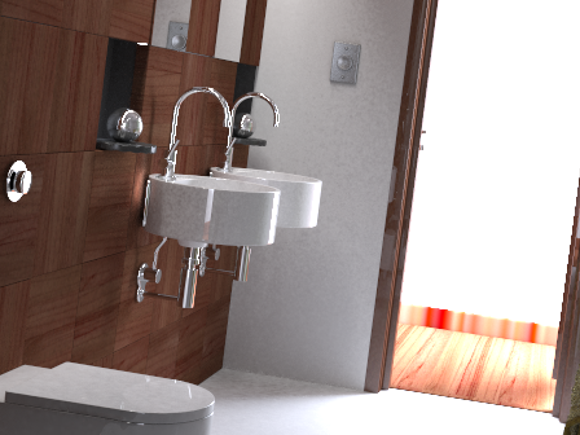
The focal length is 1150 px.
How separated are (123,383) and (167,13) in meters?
0.72

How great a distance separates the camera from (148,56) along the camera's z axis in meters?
2.24

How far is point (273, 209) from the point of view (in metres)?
2.21

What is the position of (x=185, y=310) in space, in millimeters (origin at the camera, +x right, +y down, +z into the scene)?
(-198, 177, 2265)

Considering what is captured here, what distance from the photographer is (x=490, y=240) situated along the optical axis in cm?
212

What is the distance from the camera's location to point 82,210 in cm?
230

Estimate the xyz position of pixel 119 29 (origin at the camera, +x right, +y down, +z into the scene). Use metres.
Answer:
(-0.33, -0.36, 2.25)

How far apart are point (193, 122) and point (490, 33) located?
1.94 feet

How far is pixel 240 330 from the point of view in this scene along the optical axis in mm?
2242

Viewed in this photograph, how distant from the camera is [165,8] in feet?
7.31

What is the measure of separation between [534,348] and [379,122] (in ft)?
1.68

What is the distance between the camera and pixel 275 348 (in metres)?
2.23

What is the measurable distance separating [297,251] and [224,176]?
20 centimetres

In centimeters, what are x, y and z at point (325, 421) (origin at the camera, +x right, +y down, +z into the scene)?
(7, 39, 222)

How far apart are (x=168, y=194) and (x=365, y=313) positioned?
1.46 feet

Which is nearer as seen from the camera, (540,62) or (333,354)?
(540,62)

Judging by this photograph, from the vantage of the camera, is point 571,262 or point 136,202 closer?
point 571,262

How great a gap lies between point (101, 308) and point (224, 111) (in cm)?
46

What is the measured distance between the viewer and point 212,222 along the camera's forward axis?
224cm

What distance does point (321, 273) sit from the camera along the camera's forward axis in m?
2.20

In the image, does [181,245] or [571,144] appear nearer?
[571,144]
